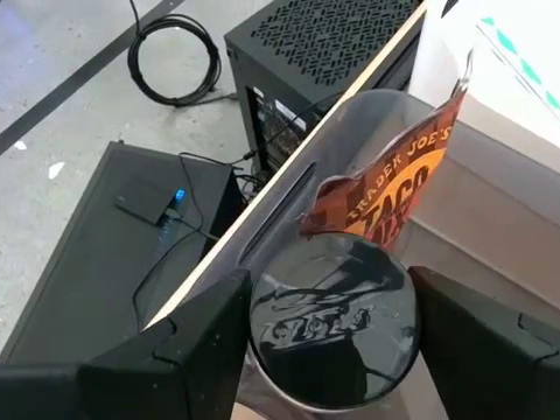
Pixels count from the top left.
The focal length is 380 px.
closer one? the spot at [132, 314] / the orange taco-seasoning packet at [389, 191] orange taco-seasoning packet at [389, 191]
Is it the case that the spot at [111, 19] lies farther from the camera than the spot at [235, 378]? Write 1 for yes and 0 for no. 1
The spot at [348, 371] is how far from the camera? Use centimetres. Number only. 8.3
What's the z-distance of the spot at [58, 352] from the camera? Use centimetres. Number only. 53.6
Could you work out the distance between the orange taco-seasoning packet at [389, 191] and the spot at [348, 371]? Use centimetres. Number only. 6.7
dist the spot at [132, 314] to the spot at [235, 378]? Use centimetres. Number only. 52.1
